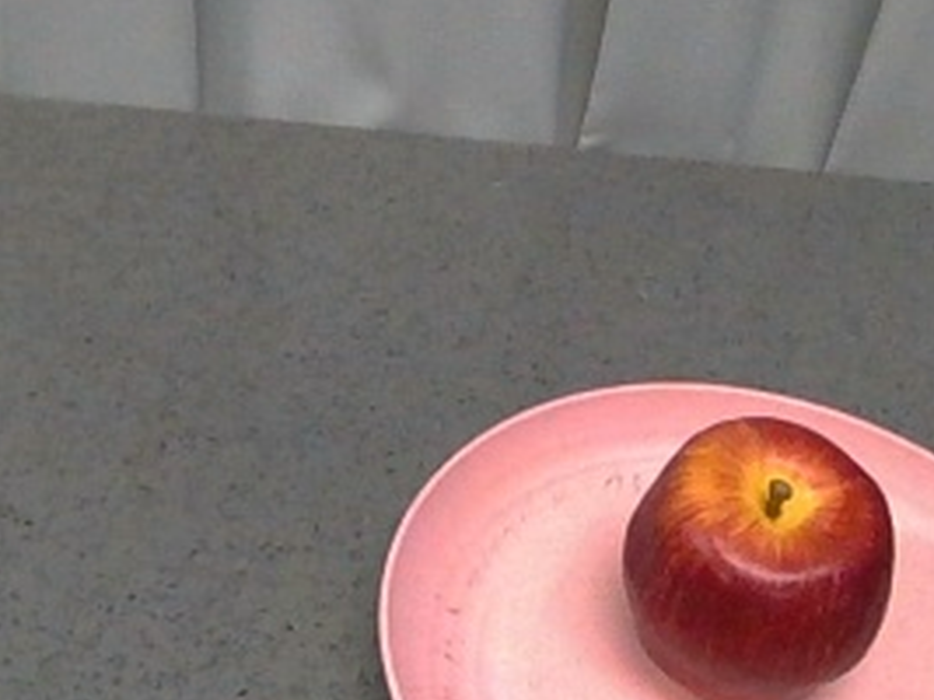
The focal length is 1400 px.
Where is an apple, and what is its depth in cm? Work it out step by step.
Location: (757, 551)
Edge pixels: (673, 678), (847, 455)
Size in pixels = sqrt((847 - 673)**2 + (678 - 455)**2) = 283 px
Real size ~ 8.4 cm
Depth = focal length * real size / size in pixels = 1400 * 8.4 / 283 = 41.6 cm
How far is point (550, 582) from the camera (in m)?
0.463
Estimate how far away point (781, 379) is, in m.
0.576
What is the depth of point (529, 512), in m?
0.482
